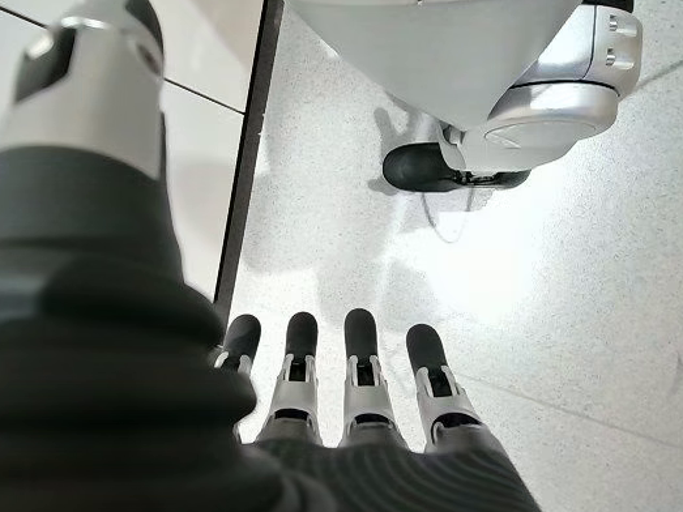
| point (55, 16) vs point (677, 311) farther | point (677, 311) |
| depth at the floor at pixel (631, 298) | 54.6 centimeters |
| depth of point (519, 422) | 59.3 centimeters |
| direct distance the floor at pixel (631, 298)–point (677, 311) | 4.9 centimeters |
| dist point (506, 375) to point (55, 16) | 62.7 centimeters |
| distance from camera to point (449, 298) | 59.6 centimeters |
